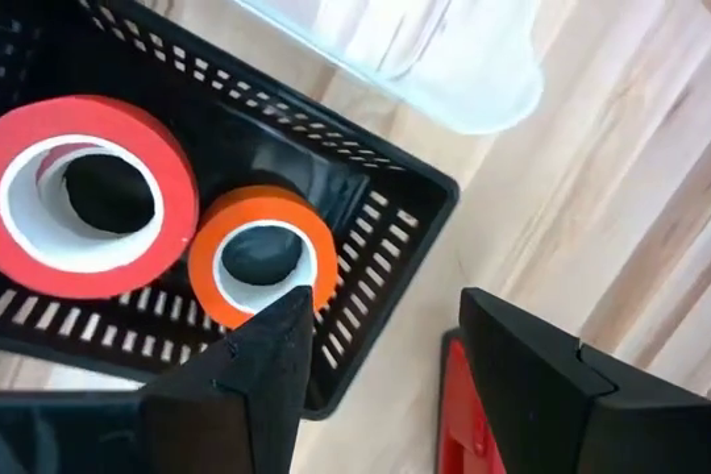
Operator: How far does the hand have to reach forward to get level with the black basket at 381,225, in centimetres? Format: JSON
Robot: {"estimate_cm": 7.8}
